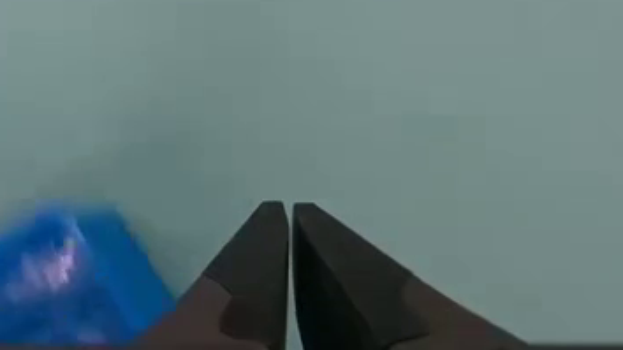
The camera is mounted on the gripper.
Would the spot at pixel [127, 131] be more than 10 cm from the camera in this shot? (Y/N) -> Y.
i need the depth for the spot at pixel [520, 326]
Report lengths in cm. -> 21.9 cm.
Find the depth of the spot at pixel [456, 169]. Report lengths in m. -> 0.208 m.
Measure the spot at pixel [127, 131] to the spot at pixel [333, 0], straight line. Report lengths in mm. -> 87 mm.
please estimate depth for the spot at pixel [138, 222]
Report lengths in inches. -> 8.3 in.
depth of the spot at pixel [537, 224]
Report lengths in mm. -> 212 mm.
